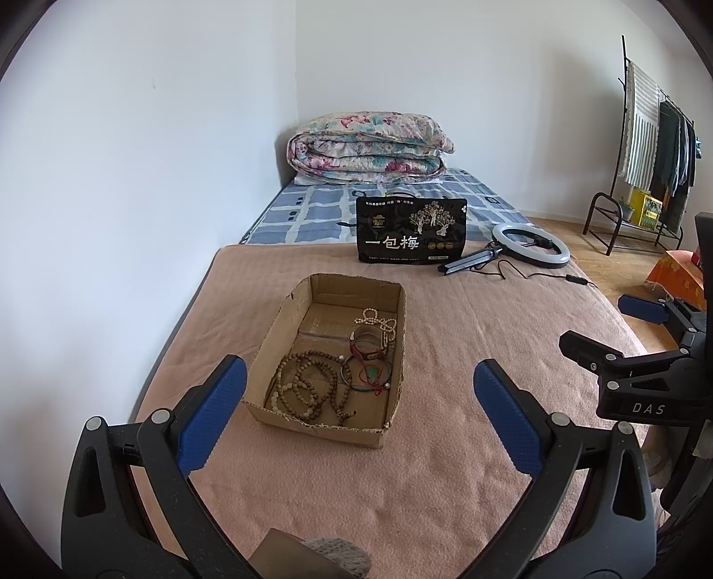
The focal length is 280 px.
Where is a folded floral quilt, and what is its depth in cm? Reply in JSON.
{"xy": [370, 149], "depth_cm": 110.7}
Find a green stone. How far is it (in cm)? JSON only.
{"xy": [372, 374], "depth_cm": 36.4}
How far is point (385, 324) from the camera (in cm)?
44.0
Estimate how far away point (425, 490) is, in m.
0.231
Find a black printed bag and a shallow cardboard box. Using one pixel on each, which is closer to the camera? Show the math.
Black printed bag: pixel (411, 236), depth ≈ 56.8 cm
Shallow cardboard box: pixel (285, 312), depth ≈ 40.3 cm
Comparison: 40.3 < 56.8
Closer: shallow cardboard box
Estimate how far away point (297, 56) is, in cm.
118.0
